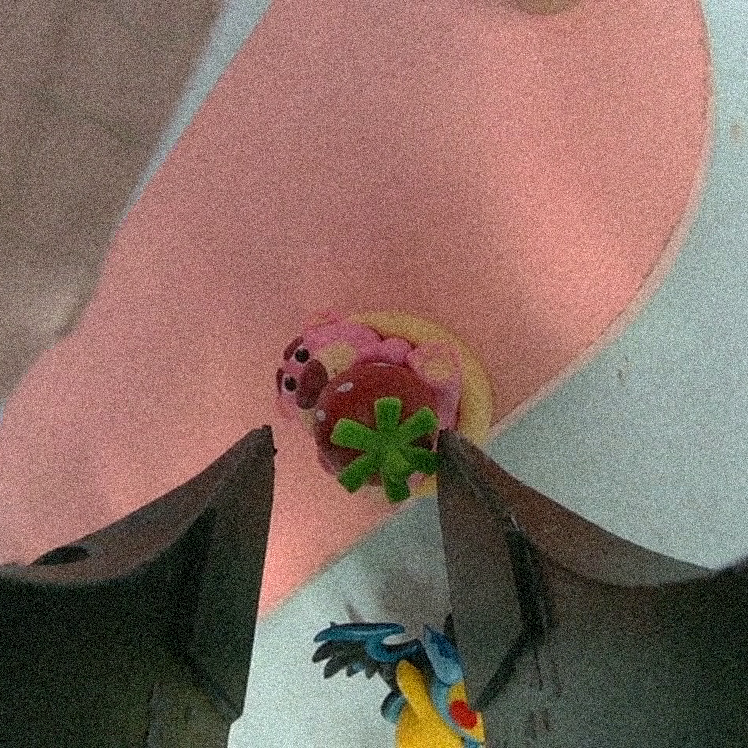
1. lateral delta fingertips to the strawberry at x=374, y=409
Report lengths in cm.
right: 0.5
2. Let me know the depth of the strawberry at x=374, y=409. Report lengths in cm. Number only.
14.8
